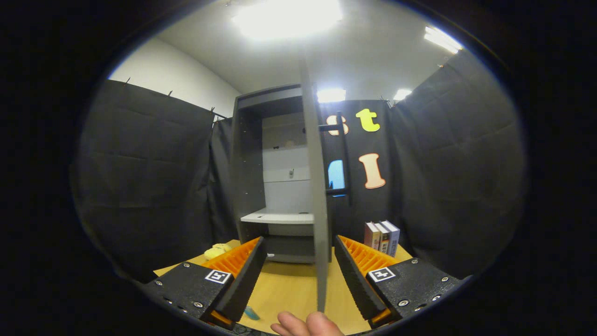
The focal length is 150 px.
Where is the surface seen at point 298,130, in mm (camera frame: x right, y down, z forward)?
(-24, -279, 829)

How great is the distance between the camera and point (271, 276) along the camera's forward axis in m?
0.51

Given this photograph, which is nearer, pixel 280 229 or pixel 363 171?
pixel 280 229

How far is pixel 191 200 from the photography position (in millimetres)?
945

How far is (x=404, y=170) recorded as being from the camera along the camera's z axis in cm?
97.3

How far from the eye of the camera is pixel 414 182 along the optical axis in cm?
89.3

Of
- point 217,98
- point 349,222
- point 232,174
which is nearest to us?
point 232,174

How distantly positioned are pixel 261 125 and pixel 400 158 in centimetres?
104.0

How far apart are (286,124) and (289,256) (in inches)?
30.83

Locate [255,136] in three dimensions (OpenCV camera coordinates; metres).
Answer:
(-0.254, -0.237, 0.781)

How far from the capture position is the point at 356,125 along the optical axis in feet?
3.67

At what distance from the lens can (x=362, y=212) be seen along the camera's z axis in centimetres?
104.2

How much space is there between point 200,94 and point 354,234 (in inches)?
88.54

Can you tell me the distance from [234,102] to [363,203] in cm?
109.7

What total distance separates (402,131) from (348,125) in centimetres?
45.7

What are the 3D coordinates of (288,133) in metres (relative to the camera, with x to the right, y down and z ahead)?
(-0.080, -0.263, 0.838)

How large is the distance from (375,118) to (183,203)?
171.2 cm

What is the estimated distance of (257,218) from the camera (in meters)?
0.57

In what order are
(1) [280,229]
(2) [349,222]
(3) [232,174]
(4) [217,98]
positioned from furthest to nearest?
(4) [217,98], (2) [349,222], (1) [280,229], (3) [232,174]

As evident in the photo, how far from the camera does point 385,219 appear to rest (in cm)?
99.7

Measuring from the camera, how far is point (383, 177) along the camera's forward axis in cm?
104.3

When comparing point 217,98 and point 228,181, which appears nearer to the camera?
point 228,181

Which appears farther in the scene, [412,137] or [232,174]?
[412,137]
